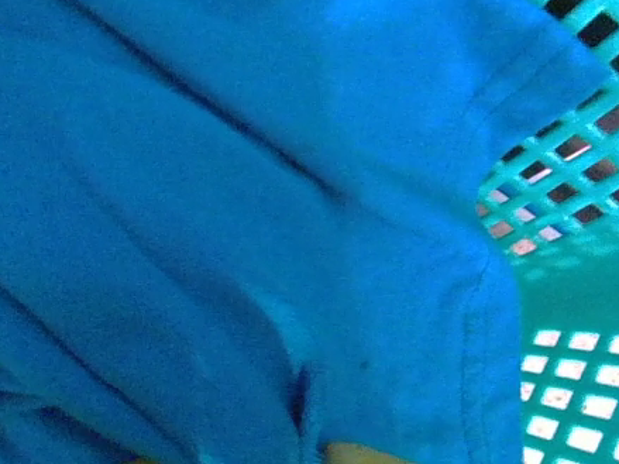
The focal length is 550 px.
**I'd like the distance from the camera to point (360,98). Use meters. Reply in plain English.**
I'd say 0.123 m.

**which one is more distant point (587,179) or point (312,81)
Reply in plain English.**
It would be point (587,179).

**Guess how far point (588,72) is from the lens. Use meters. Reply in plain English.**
0.137 m, roughly.

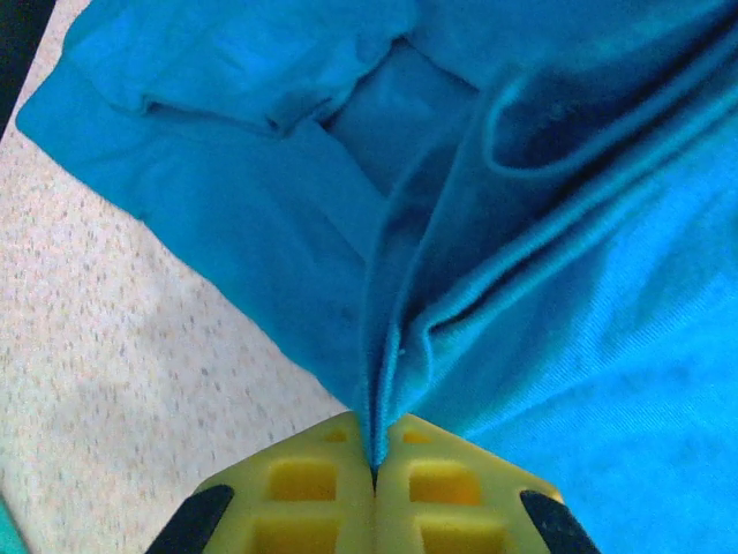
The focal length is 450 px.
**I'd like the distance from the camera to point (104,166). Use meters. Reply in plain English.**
I'd say 0.270 m.

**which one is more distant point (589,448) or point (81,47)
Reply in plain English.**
It would be point (81,47).

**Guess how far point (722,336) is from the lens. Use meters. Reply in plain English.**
0.140 m, roughly.

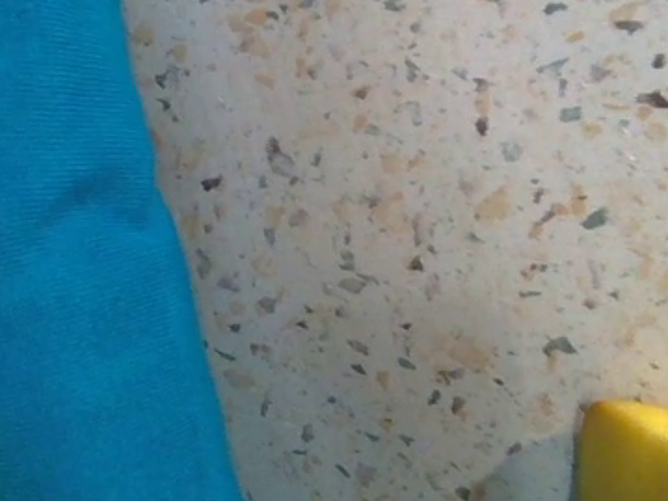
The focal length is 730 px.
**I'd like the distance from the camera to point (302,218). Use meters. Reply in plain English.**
I'd say 0.104 m.

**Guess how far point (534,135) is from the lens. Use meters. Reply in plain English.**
0.090 m, roughly.

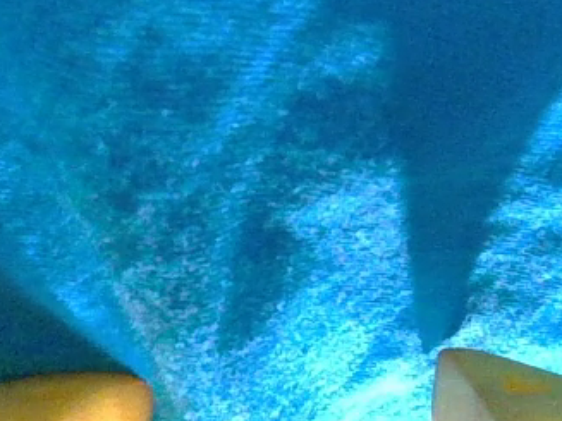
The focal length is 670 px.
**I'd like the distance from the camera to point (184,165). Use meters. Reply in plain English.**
I'd say 0.066 m.

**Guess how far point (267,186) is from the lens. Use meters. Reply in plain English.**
0.071 m, roughly.

